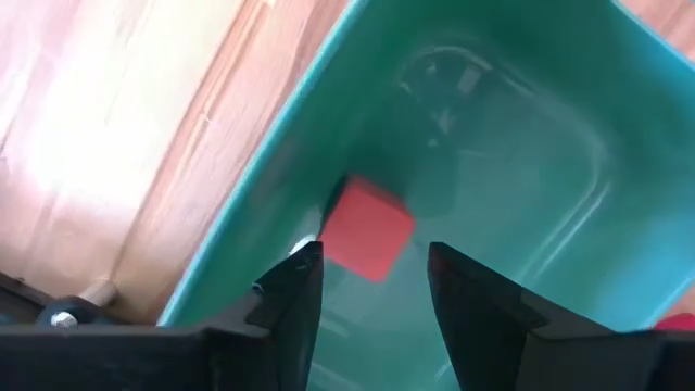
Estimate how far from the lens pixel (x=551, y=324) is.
Close to 6.0 centimeters.

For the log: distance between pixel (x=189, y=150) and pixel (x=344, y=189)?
7.6 centimeters or so.

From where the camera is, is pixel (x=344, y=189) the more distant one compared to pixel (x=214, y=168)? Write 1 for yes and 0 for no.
0

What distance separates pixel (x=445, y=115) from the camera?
That's 15.3 centimeters.

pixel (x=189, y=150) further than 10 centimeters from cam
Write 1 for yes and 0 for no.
1

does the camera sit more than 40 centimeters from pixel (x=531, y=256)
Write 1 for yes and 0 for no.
0

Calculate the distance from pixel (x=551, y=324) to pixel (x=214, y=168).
About 14.3 centimeters.

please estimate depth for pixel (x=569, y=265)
The camera is 16.7 centimeters from pixel (x=569, y=265).

